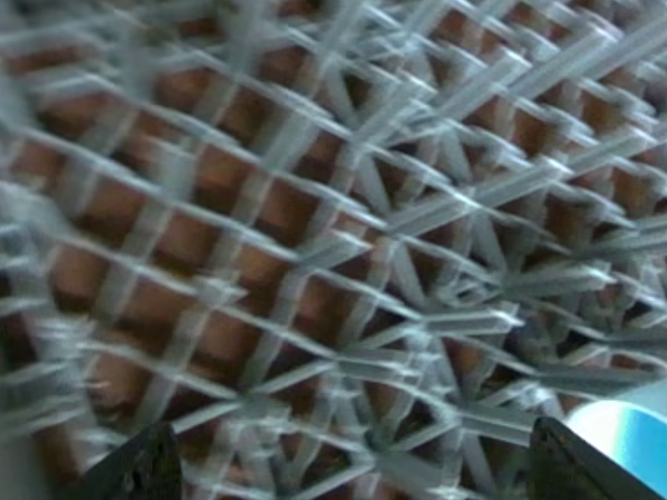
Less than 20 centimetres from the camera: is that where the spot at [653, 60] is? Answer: No.
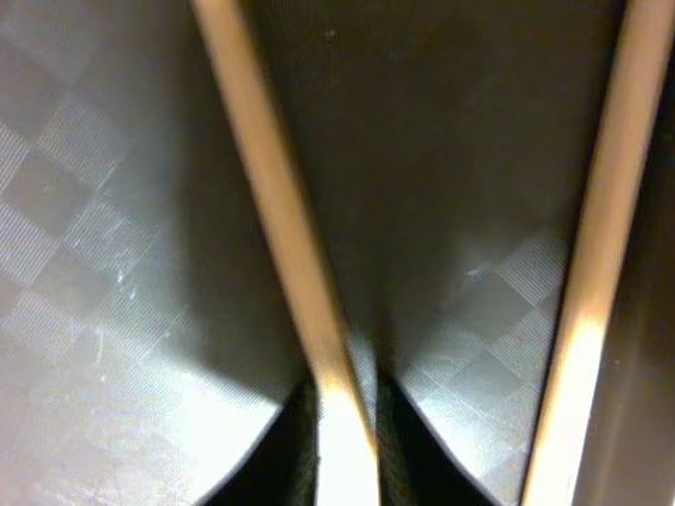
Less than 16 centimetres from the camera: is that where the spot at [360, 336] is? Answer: Yes.
